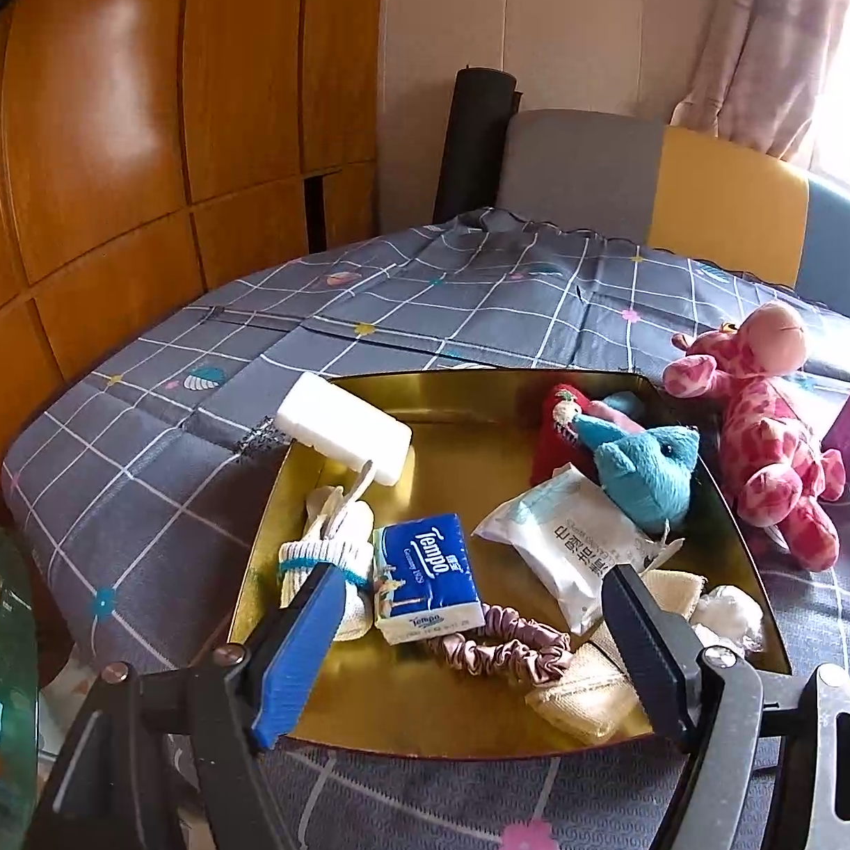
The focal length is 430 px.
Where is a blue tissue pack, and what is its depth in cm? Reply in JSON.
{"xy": [428, 577], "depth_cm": 20.9}
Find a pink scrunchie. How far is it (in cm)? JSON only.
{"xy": [508, 650], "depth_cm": 19.8}
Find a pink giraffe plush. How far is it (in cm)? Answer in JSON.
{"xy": [765, 421], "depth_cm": 25.4}
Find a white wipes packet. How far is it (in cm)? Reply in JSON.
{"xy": [570, 549], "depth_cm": 23.9}
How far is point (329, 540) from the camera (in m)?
0.22
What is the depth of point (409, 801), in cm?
15.3
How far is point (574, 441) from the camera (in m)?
0.30
